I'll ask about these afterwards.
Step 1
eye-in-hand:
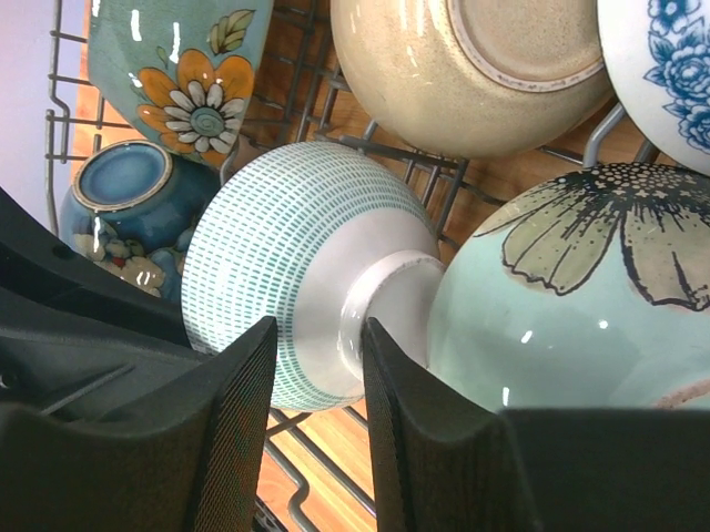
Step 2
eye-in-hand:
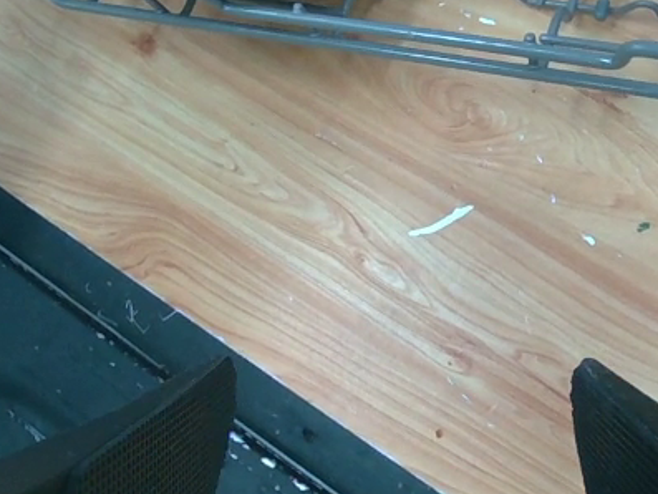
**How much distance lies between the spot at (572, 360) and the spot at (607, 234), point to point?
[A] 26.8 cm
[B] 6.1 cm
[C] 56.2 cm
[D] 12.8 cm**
[B]

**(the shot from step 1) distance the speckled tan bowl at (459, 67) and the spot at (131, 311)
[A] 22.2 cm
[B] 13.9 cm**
[B]

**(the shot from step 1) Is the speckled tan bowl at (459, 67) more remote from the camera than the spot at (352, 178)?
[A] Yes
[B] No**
[B]

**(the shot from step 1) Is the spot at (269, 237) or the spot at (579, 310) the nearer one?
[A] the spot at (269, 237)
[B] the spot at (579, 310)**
[B]

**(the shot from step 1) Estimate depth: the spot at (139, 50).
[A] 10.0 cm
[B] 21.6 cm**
[B]

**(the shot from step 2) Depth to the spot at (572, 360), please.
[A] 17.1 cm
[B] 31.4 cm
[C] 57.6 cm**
[B]

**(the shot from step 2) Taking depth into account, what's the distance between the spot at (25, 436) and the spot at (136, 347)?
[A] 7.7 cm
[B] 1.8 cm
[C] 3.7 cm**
[A]

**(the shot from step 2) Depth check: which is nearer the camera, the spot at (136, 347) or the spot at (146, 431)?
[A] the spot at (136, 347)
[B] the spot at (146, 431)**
[B]

